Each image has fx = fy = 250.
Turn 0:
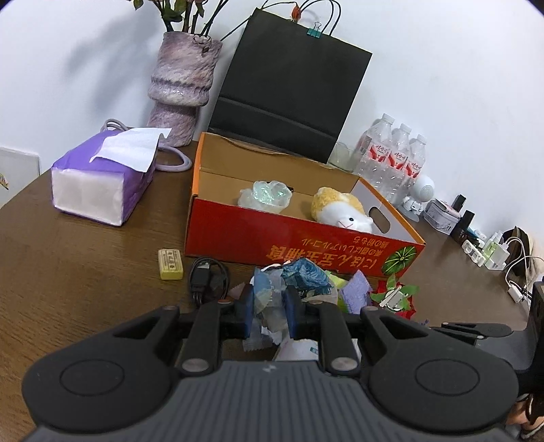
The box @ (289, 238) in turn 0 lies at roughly 26.6cm from the camera.
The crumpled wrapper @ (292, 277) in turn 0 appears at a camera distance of 16.5cm.
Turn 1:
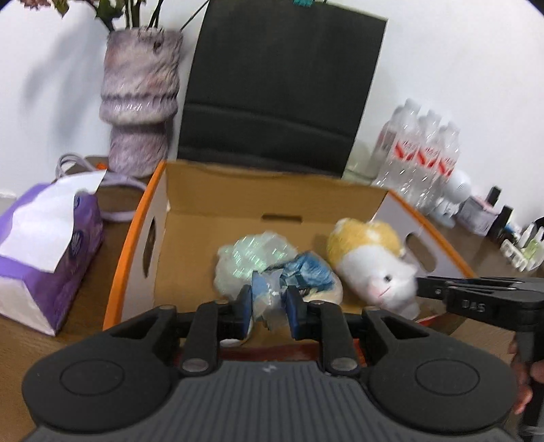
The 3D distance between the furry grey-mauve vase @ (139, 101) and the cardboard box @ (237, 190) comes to 20.1cm.
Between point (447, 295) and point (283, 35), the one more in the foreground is point (447, 295).
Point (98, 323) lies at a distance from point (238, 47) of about 36.1cm.
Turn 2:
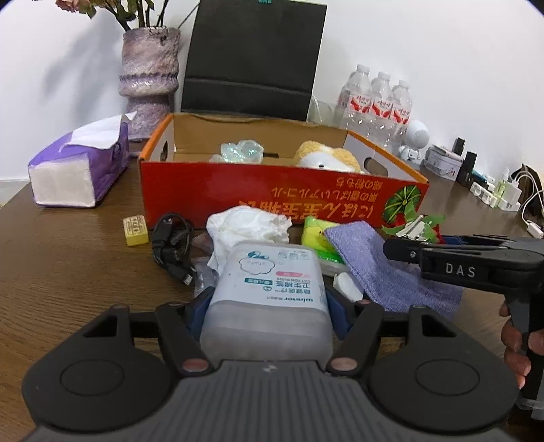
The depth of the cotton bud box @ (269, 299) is 11.8cm.
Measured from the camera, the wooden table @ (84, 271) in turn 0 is 19.0cm away.
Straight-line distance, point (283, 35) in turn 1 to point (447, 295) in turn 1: 35.9cm.
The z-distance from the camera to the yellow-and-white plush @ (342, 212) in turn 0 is 35.4cm.
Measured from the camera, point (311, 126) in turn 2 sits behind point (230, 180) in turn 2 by 21.9cm.
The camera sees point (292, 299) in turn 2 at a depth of 11.8cm.
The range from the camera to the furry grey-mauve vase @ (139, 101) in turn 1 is 29.9cm.
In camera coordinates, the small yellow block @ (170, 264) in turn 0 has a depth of 22.6cm.
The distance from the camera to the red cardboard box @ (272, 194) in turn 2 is 23.6cm.
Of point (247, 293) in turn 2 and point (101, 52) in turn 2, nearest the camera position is point (247, 293) in turn 2.
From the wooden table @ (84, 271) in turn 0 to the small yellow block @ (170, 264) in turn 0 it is 8.8cm.
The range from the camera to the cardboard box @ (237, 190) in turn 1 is 32.0cm.
